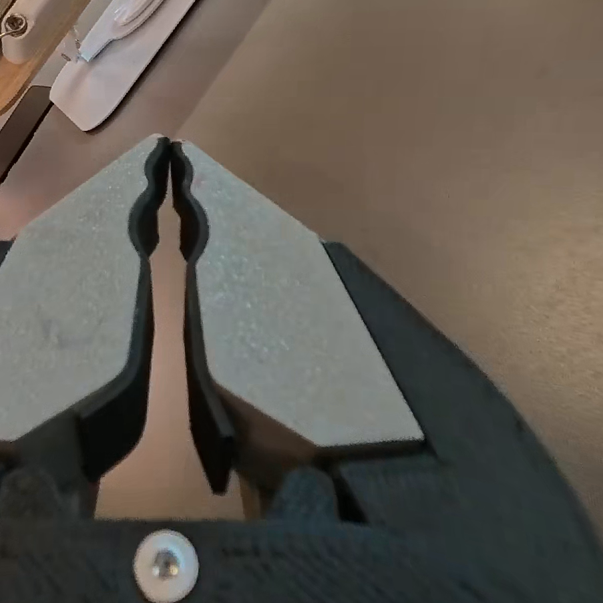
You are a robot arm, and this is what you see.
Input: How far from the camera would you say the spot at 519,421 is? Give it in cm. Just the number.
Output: 7.9
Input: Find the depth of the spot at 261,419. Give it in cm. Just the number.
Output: 7.2
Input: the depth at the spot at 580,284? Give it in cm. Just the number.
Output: 14.0
